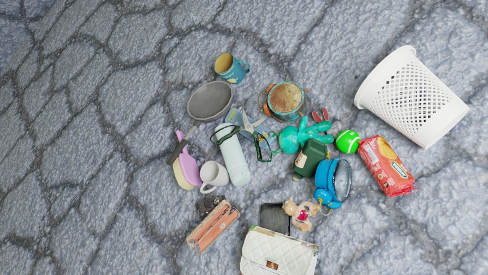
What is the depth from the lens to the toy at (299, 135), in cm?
102.5
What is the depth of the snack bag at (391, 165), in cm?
88.8
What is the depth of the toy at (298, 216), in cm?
95.2
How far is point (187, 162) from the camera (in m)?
1.184
